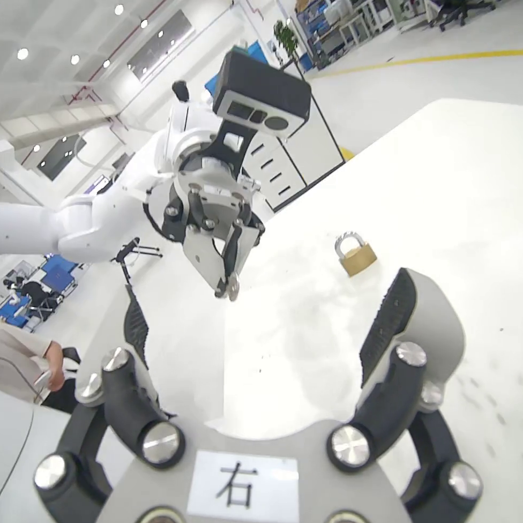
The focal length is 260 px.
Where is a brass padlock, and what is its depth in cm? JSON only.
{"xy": [356, 254], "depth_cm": 33.4}
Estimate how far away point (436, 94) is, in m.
2.015
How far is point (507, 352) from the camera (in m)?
0.185
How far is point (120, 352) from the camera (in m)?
0.082
